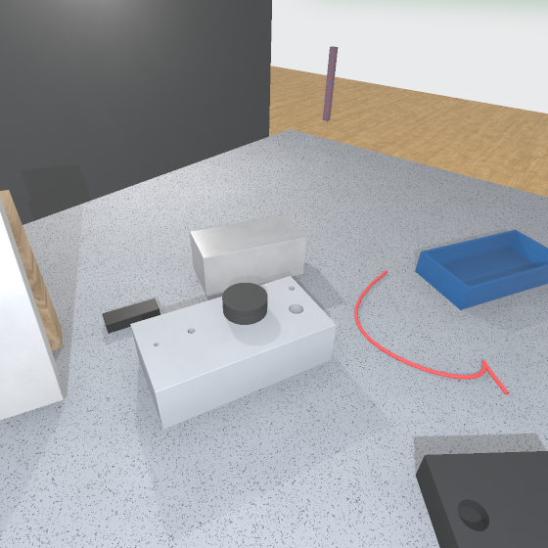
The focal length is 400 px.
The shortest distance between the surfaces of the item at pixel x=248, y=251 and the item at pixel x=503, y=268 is 15 centimeters.
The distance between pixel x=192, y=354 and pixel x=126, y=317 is 13 centimeters.
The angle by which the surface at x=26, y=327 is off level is 71°.
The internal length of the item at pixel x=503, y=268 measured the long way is 16 centimeters.
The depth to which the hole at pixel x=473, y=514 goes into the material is 1 centimeter.
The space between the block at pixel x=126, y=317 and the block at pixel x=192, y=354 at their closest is 5 centimeters.
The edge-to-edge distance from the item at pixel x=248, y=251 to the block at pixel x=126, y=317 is 6 centimeters.
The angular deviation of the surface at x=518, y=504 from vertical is 90°.
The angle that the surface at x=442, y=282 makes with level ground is 90°.
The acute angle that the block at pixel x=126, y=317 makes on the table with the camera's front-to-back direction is 60°.
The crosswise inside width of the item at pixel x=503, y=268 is 8 centimeters.
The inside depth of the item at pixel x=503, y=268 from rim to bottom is 3 centimeters.
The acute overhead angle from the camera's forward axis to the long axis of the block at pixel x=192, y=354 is 61°.
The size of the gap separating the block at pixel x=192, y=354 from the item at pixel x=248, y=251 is 6 centimeters.
